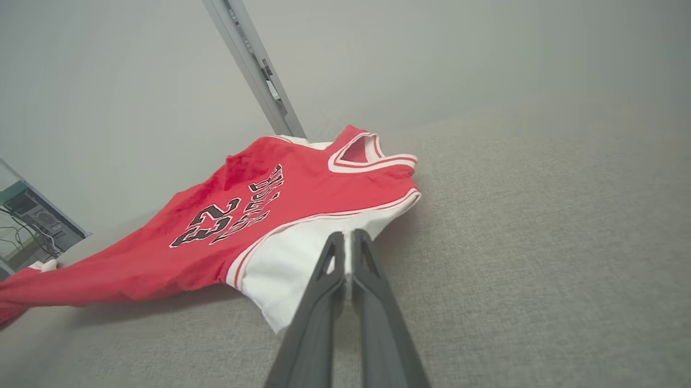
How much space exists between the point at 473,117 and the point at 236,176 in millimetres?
353

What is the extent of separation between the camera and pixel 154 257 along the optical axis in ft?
0.89

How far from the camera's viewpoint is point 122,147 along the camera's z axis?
77.7cm

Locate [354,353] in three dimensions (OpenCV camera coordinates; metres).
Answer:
(0.006, 0.081, 0.155)

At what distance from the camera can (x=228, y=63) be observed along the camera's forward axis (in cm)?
61.1

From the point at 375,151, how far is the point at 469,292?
0.20 meters

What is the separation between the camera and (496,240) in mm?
181

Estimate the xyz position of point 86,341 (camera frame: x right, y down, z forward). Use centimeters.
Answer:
(-25.4, 12.5, 25.1)

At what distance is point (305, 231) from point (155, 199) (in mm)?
950

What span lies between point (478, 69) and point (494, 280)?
56.9 centimetres

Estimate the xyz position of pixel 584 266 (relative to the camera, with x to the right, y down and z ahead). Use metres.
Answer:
(0.138, 0.030, 0.149)

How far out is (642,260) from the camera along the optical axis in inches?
5.51

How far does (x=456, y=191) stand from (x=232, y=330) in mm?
214

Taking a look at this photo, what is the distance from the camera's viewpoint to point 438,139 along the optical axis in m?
0.33

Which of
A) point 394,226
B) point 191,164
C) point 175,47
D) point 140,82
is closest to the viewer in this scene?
point 394,226

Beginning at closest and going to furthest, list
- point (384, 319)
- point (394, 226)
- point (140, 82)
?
point (384, 319)
point (394, 226)
point (140, 82)

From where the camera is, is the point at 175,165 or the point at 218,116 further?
the point at 175,165

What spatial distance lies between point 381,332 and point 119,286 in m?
0.27

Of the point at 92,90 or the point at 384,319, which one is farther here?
the point at 92,90

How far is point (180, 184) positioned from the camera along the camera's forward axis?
33.07 inches

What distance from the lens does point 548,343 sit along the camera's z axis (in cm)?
12.7

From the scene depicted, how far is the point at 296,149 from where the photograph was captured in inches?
14.40

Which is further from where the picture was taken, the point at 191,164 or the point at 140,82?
the point at 191,164
